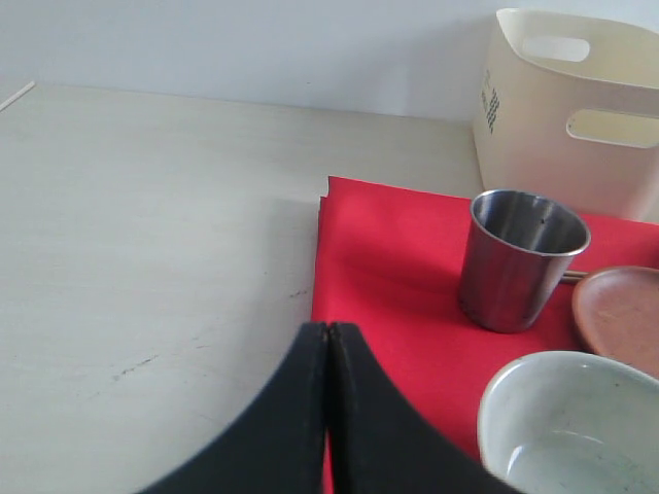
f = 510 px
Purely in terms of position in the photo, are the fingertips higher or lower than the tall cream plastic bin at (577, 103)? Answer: lower
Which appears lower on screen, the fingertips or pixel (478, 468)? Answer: pixel (478, 468)
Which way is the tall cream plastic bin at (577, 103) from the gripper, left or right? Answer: right
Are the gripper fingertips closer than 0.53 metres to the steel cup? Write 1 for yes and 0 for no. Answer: 1
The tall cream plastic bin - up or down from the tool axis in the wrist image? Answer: up
